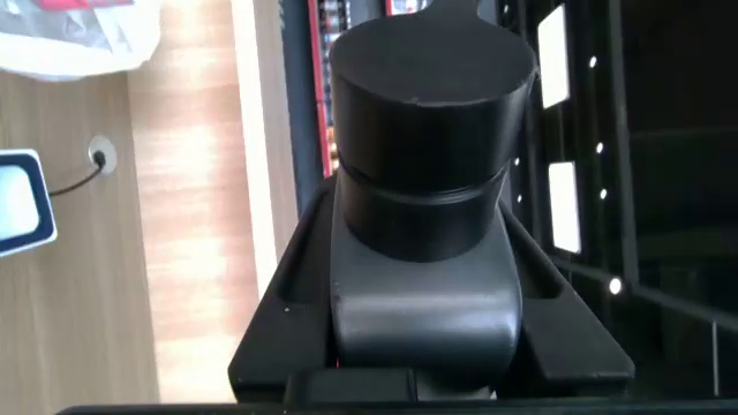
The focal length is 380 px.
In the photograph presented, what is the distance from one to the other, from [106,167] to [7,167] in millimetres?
239

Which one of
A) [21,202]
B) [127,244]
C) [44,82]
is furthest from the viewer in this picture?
[127,244]

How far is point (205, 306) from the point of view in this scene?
0.640 metres

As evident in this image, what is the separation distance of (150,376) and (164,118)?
1.451 feet

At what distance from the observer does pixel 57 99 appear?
1.604 ft

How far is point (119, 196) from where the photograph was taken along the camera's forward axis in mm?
611

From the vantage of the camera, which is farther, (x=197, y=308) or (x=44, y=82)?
(x=197, y=308)

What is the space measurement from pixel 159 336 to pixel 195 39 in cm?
50.6

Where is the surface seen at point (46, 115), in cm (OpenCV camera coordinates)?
(-41.0, -11.7, 47.2)

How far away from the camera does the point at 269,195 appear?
1.547 ft

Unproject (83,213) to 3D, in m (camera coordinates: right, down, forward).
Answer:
(-0.408, 0.008, 0.531)

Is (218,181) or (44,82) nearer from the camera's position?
(44,82)

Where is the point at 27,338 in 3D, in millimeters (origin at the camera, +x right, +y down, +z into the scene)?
(-400, 152, 435)

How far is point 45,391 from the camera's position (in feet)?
1.498

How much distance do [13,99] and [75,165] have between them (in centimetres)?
11.0

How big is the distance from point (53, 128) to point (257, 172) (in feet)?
0.905

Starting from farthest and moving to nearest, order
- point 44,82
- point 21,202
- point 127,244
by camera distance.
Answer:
point 127,244, point 44,82, point 21,202

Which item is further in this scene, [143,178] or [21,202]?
[143,178]

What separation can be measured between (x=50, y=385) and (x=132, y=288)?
18.9 centimetres

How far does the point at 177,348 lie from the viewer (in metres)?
0.642

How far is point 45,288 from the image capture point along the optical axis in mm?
463

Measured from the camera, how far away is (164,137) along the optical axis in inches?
24.78

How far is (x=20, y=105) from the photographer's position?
1.431 feet
